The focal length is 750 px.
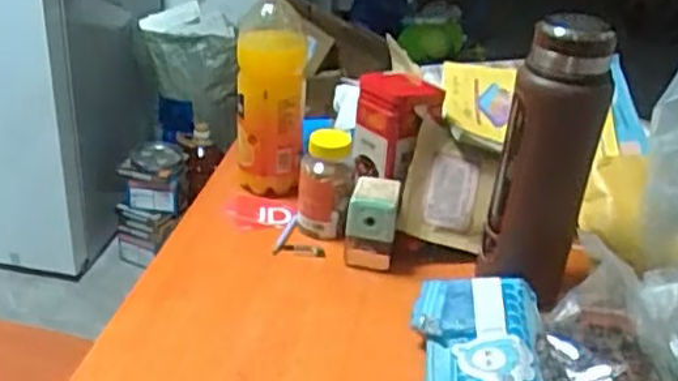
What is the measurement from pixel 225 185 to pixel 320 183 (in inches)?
7.35

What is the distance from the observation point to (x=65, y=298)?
1954 millimetres

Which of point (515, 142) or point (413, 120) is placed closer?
point (515, 142)

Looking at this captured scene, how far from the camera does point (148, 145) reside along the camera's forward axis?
203.9 centimetres

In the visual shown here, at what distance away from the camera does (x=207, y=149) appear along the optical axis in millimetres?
2104

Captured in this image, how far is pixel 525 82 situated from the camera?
75.4 centimetres

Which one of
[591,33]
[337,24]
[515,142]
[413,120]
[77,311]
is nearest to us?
[591,33]

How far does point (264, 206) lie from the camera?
969 millimetres

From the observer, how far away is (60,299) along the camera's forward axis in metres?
1.96

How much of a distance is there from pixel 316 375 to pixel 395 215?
216 mm

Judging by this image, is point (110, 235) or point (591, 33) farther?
point (110, 235)

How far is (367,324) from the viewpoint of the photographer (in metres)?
0.77

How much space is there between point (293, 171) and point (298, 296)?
0.776ft

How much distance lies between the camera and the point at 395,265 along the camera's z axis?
33.67 inches

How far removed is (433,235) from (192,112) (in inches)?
57.17

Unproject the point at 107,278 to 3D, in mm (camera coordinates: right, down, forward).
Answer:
(-621, 237, 1964)

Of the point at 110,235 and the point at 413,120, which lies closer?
the point at 413,120

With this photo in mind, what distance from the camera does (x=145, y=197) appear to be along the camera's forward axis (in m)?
1.96

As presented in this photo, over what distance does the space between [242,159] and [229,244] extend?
0.14m

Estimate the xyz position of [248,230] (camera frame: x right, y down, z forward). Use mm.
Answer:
(-114, 50, 935)

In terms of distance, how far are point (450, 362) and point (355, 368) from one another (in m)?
0.09

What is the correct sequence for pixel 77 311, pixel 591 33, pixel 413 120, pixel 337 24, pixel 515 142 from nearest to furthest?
pixel 591 33 → pixel 515 142 → pixel 413 120 → pixel 77 311 → pixel 337 24

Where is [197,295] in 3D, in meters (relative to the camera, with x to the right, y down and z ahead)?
(-0.152, 0.113, 0.795)
